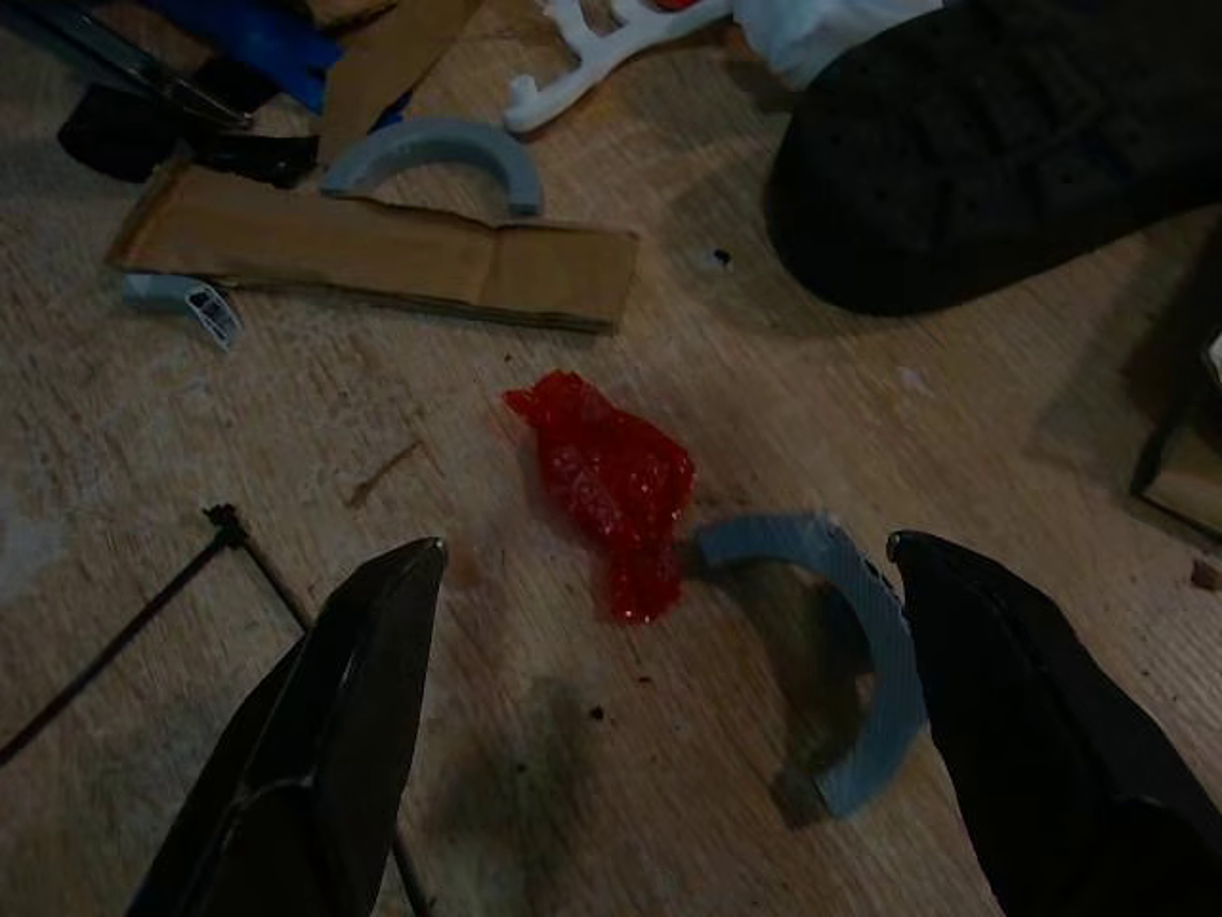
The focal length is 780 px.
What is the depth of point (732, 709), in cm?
16.9
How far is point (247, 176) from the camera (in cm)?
23.9
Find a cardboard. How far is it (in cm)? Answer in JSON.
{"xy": [201, 224], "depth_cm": 22.6}
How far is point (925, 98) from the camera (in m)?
0.199
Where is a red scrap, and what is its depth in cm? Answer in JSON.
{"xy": [613, 469], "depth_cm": 19.0}
